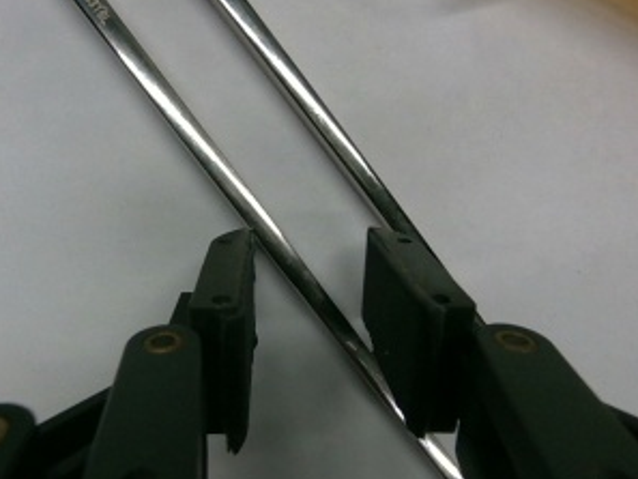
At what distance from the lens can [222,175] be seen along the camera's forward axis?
0.108m

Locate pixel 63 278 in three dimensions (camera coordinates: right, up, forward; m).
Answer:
(-0.058, -0.009, 0.100)

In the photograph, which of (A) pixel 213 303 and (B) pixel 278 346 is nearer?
(A) pixel 213 303

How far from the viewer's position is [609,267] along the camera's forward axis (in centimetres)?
12.3

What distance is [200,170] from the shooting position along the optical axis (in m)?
0.107

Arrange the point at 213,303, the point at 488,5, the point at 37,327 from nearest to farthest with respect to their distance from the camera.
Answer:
1. the point at 213,303
2. the point at 37,327
3. the point at 488,5

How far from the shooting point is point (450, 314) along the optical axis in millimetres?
65

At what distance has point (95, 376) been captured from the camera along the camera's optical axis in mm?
101

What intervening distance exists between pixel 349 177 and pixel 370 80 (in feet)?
0.081

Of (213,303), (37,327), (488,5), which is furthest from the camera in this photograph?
(488,5)

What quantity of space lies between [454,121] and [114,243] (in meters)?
0.087

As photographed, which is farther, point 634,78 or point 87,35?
point 634,78

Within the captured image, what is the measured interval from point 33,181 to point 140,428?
7.7 cm

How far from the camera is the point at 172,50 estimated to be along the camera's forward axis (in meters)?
0.108

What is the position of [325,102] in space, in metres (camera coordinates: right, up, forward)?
(0.001, 0.033, 0.113)

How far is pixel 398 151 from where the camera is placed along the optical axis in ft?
0.379

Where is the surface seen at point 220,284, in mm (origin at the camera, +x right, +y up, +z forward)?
(-15, -7, 72)

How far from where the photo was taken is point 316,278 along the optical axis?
111mm

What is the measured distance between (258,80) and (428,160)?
0.045 meters

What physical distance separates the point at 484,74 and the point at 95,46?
0.095 meters

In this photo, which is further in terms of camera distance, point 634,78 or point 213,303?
point 634,78

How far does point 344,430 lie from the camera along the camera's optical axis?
11.0cm

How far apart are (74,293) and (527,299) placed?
10.8cm
